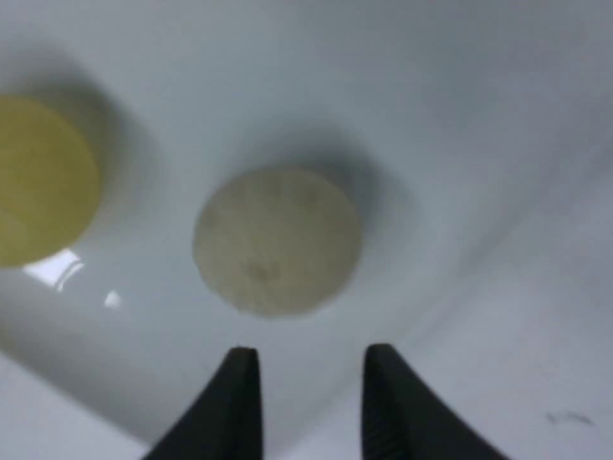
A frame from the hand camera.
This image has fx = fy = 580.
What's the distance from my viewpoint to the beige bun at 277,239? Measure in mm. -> I'd estimate 186 mm.
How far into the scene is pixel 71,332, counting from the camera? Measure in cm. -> Close to 23.6 cm.
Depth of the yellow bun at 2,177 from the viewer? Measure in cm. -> The yellow bun at 2,177 sits about 18.6 cm away.
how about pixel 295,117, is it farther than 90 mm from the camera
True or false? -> true
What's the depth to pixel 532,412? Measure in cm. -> 23.8 cm.
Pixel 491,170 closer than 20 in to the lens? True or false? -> true
